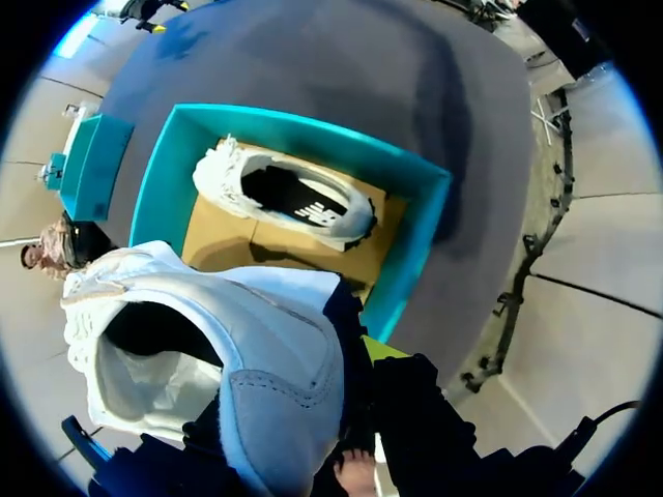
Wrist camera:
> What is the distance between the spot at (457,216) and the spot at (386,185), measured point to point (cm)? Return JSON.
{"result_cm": 14}
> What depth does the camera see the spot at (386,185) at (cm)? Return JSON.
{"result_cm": 29}
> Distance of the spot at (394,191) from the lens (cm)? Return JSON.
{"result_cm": 30}
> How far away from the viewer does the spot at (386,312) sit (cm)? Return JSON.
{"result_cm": 21}
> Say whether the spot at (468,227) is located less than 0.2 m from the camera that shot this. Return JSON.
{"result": false}
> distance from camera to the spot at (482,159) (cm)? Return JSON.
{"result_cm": 30}
